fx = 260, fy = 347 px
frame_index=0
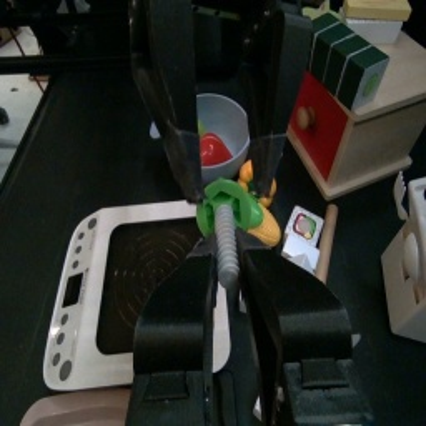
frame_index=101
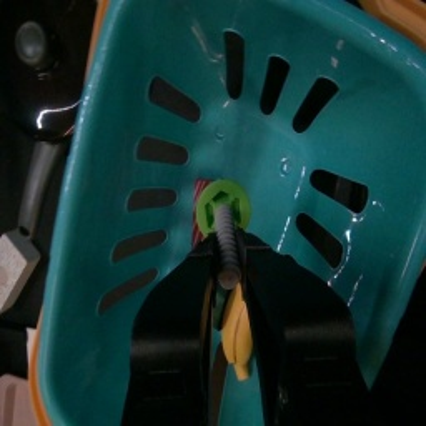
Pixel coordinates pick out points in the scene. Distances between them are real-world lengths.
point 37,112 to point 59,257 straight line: 150 mm
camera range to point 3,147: 277 mm
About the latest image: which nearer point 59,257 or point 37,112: point 59,257
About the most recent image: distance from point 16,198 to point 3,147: 42 mm
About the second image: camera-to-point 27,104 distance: 241 mm
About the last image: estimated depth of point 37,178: 261 mm
